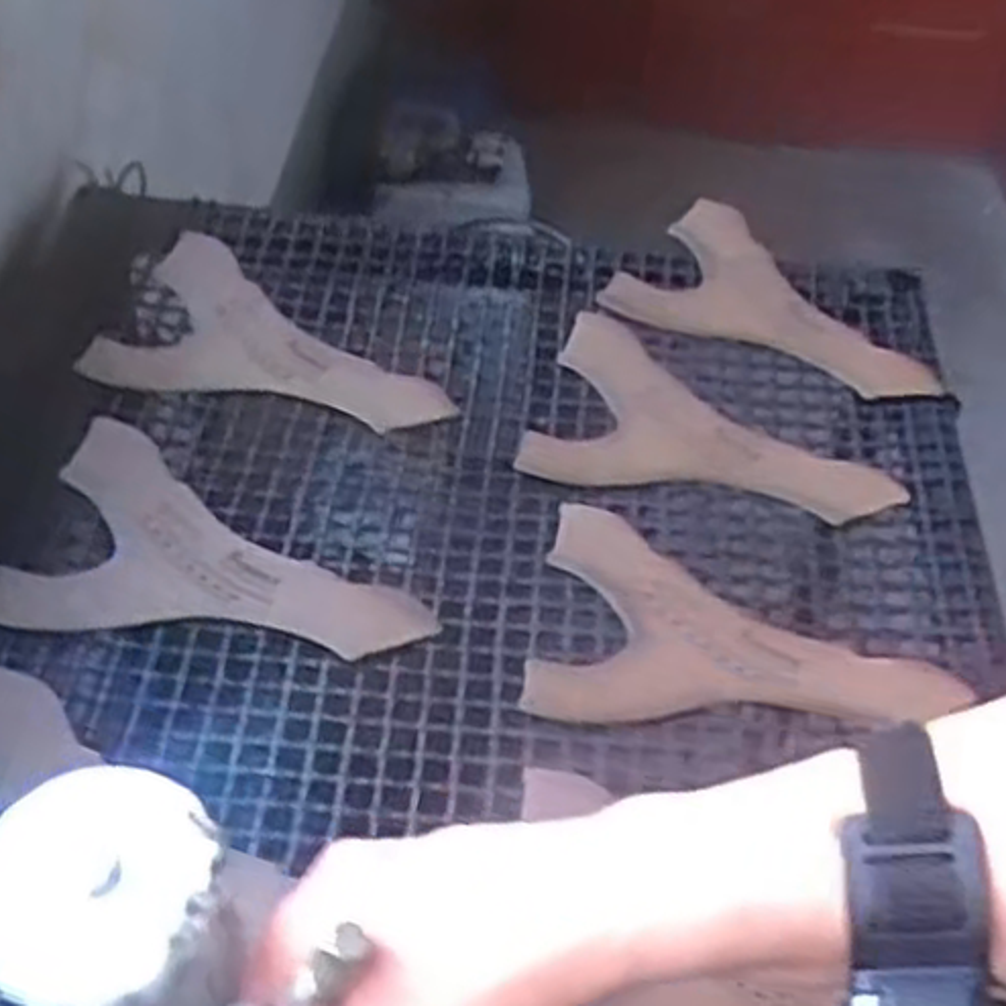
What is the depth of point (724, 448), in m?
0.852
